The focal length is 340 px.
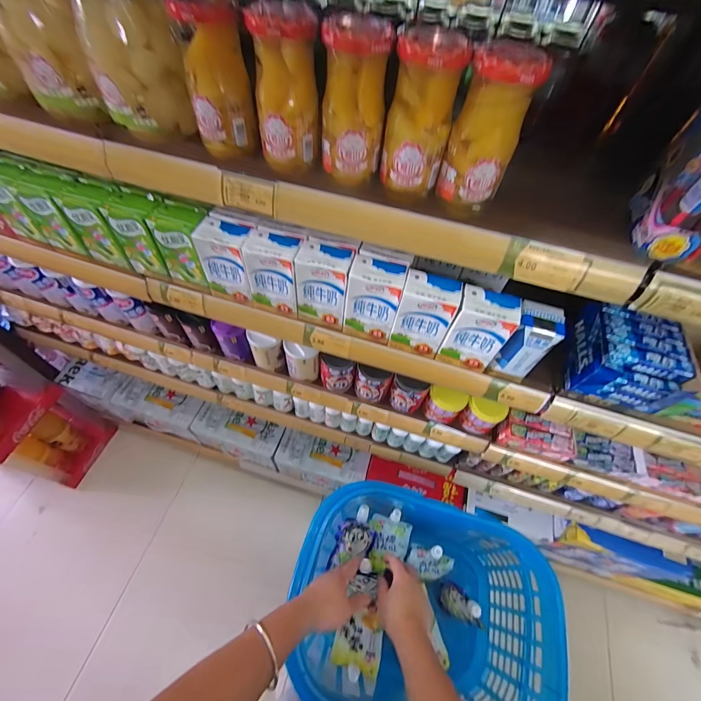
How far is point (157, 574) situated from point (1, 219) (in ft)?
3.810

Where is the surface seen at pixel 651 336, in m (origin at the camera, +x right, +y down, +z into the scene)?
(0.358, -0.017, 0.407)

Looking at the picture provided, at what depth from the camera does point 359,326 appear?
0.459 m

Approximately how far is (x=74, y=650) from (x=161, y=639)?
0.957 feet

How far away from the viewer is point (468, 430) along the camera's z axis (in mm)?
616

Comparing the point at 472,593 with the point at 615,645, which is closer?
the point at 472,593

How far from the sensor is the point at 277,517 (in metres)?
1.407

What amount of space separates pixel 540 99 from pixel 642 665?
167.0 centimetres

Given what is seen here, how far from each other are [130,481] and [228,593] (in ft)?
1.795

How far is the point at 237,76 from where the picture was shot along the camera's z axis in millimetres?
335

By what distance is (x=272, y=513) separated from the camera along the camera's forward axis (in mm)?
1408

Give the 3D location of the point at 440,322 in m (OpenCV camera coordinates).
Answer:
(0.108, -0.034, 0.409)

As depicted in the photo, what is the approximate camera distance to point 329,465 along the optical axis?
101.9cm

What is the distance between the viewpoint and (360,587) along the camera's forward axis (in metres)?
0.620

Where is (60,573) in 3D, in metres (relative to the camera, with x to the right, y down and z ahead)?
(-0.992, 0.764, 1.172)

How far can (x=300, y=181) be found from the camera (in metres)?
0.370

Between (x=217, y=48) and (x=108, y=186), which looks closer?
(x=217, y=48)

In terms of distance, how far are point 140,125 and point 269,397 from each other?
552mm

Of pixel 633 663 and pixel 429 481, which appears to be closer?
pixel 429 481

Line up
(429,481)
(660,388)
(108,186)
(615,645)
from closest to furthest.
1. (660,388)
2. (108,186)
3. (429,481)
4. (615,645)

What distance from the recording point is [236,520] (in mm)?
1349

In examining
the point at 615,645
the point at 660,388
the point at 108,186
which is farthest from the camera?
the point at 615,645

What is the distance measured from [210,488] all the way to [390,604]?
1.033m
